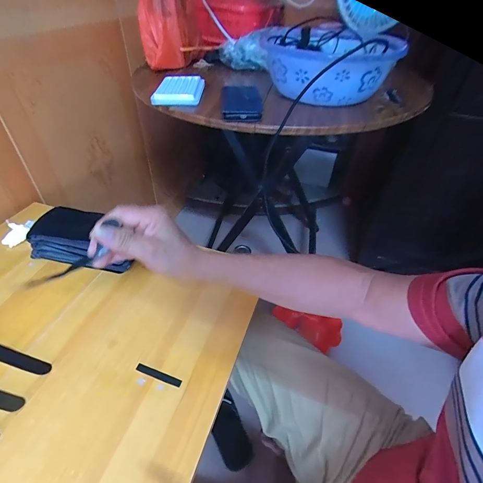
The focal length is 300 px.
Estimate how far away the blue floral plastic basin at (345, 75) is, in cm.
61.0
